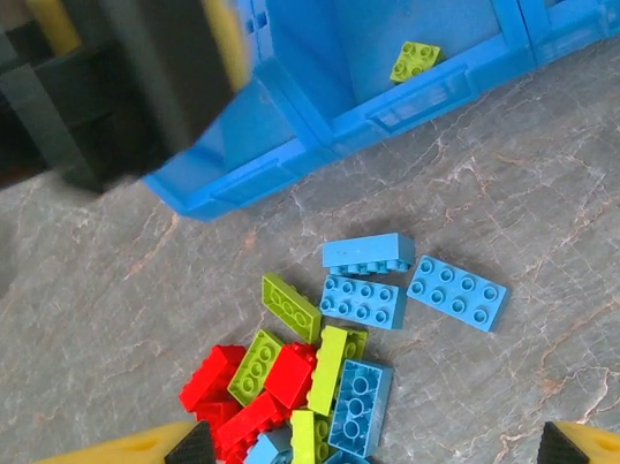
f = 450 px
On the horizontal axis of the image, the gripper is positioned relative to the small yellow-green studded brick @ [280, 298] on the right.
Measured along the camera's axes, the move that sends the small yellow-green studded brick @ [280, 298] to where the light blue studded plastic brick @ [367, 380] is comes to 7.3 cm right, 5.6 cm down and 5.1 cm back.
